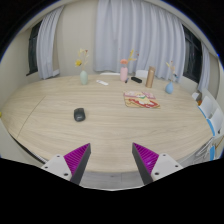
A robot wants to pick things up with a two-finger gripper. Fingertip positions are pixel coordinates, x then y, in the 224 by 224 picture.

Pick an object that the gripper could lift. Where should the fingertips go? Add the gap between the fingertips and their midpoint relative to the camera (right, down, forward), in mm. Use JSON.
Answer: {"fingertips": [[72, 116], [86, 113]], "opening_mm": 78, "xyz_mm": [-171, 18, 442]}

